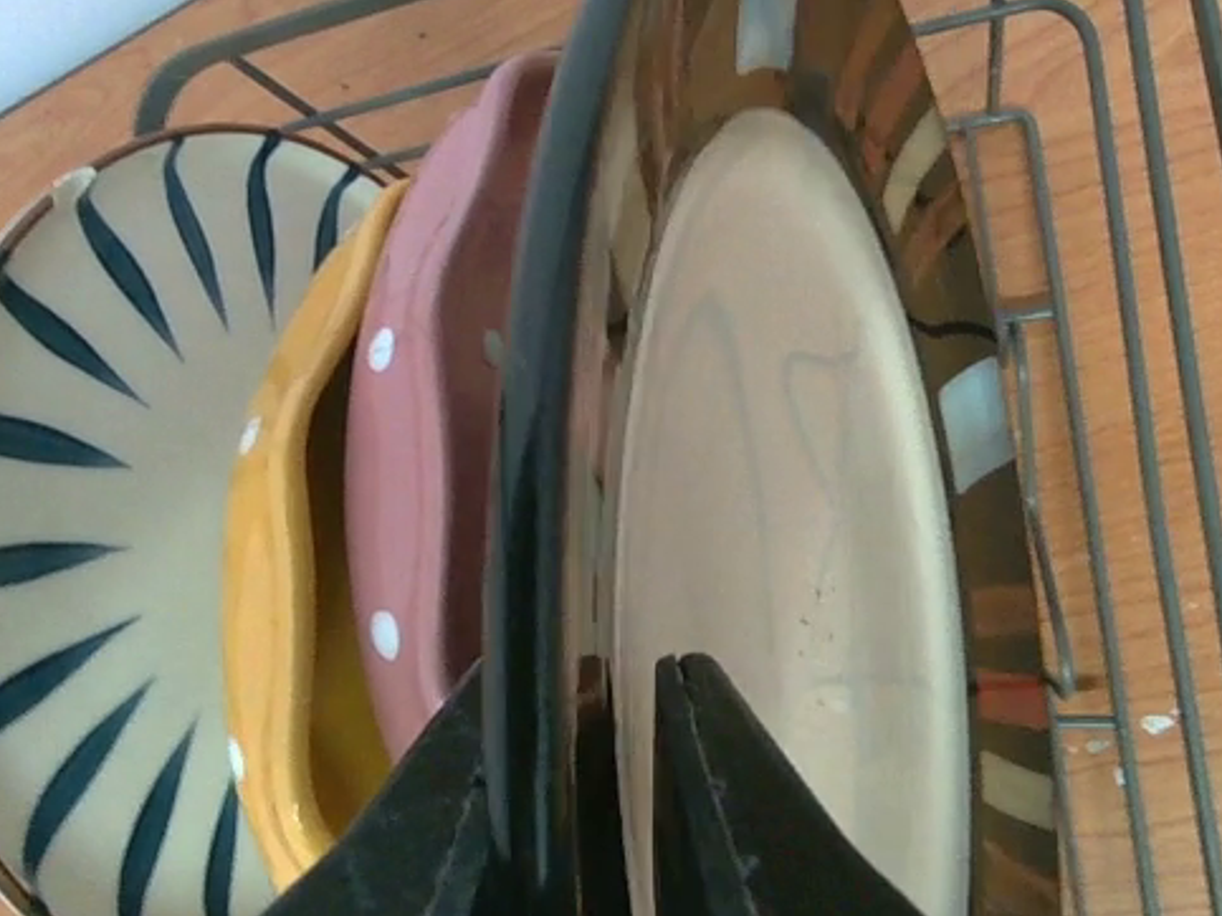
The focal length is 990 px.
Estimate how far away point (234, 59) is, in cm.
26.3
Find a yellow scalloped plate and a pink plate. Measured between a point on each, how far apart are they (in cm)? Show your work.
Yellow scalloped plate: pixel (307, 747), depth ≈ 13.8 cm
Pink plate: pixel (426, 380), depth ≈ 13.7 cm
Difference in the image plane ≈ 5.4 cm
Depth difference = 13.8 - 13.7 = 0.1 cm
Total distance = √(difference in the image plane² + depth difference²) = √(5.4² + 0.1²) = 5.4 cm
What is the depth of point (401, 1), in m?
0.24
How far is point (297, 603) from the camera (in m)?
0.14
